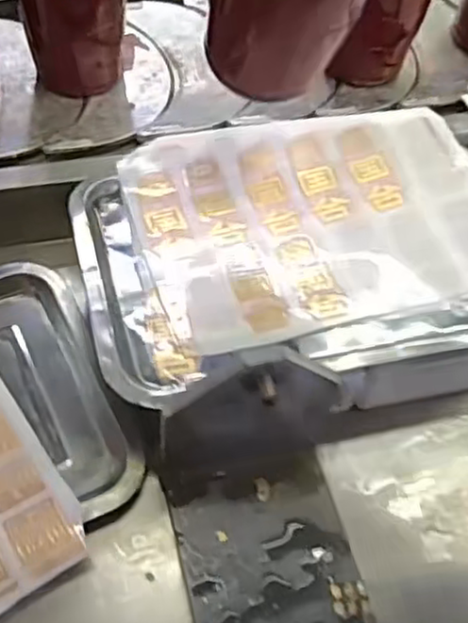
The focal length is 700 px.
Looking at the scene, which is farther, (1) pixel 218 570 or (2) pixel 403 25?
(2) pixel 403 25

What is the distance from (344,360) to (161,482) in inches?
5.40

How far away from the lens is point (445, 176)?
535 mm

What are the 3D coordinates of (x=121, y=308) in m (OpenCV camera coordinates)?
(-0.073, -0.002, 0.447)

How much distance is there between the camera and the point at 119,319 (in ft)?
1.45

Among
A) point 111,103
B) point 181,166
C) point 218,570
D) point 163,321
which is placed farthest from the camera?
point 111,103

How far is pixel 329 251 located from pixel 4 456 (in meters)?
0.26

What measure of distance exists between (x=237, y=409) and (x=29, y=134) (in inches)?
12.34

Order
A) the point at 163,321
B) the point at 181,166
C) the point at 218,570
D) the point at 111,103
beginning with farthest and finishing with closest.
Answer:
the point at 111,103 → the point at 181,166 → the point at 163,321 → the point at 218,570

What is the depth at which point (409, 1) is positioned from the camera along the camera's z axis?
0.58 metres

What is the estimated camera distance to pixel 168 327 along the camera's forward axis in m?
0.44

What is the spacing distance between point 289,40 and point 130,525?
298 millimetres

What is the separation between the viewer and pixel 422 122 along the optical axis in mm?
562

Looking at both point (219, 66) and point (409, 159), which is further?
point (409, 159)

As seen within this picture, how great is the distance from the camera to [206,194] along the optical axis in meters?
0.51

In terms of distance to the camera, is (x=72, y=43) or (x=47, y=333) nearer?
(x=47, y=333)

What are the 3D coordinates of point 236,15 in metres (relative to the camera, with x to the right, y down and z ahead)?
(0.000, -0.162, 0.393)

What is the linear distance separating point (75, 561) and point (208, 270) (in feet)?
0.67

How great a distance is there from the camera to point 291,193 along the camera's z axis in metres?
0.52

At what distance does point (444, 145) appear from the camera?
1.806 ft

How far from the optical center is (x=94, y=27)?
551 mm

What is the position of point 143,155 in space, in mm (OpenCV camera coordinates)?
(-67, -113, 511)

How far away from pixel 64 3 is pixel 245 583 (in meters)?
0.43
